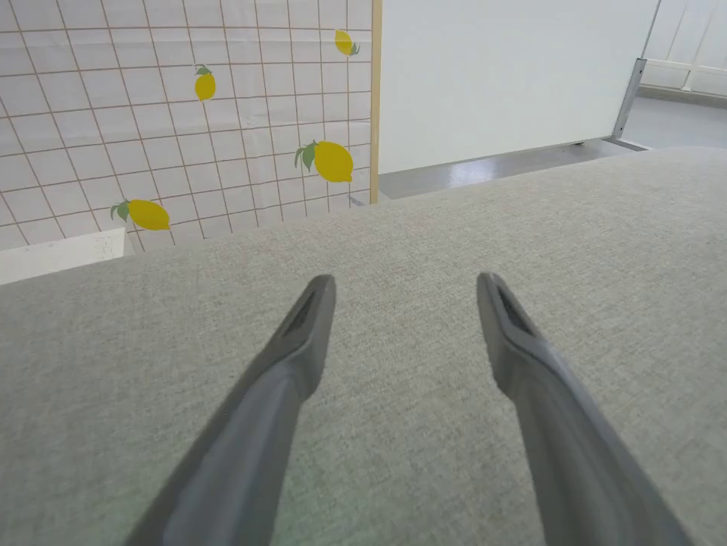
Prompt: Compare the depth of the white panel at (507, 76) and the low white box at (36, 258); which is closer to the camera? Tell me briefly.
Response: Going with the low white box.

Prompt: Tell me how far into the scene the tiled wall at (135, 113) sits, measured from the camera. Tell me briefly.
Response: Around 562 mm.

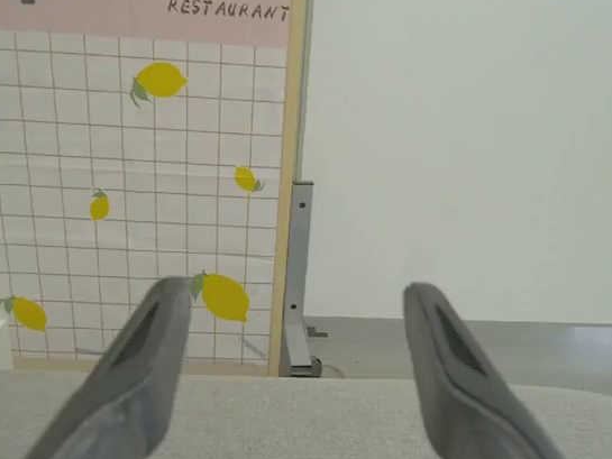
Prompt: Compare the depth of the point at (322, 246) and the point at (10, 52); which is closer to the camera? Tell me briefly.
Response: Going with the point at (10, 52).

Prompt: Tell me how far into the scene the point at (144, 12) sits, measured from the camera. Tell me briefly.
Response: Around 797 mm.

